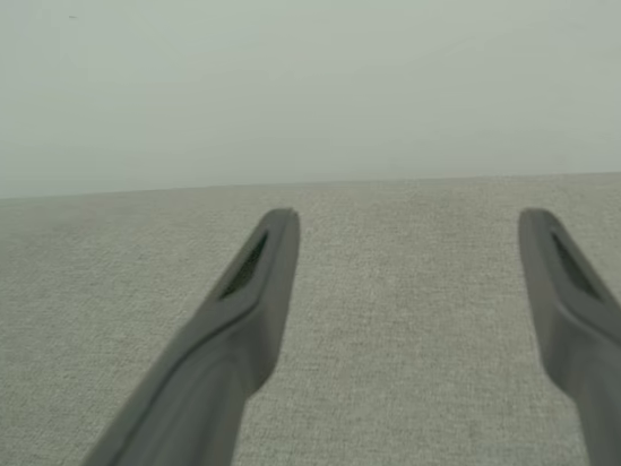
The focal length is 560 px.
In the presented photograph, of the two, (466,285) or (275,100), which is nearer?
(466,285)

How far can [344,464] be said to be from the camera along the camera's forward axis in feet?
0.796

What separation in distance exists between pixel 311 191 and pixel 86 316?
0.677ft

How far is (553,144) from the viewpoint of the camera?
23.93 inches

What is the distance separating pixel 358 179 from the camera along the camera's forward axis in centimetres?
70.2

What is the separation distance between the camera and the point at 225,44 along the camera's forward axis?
66.4 centimetres

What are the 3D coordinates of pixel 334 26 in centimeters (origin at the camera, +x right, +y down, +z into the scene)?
(2.6, -23.5, 61.5)

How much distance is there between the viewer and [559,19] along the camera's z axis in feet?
1.778

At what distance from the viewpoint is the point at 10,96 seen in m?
0.789

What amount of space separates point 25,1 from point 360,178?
0.464 m

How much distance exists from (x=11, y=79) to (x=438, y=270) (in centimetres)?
67.7

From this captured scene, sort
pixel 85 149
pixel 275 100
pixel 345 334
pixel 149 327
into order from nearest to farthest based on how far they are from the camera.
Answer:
pixel 345 334
pixel 149 327
pixel 275 100
pixel 85 149

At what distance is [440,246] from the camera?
36.9 centimetres

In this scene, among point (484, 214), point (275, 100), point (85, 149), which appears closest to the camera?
point (484, 214)

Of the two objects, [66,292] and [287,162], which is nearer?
[66,292]

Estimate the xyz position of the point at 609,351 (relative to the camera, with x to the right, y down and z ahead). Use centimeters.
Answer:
(4.0, 1.6, 6.9)

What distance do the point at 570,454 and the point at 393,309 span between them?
4.90 inches

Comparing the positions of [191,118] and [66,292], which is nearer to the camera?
[66,292]

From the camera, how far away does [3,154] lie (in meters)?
0.842

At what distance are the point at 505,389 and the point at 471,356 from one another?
0.087 feet

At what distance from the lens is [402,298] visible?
0.326 meters

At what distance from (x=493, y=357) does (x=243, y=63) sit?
20.02 inches

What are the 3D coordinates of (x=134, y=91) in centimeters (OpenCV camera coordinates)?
(-22.1, -18.2, 73.1)
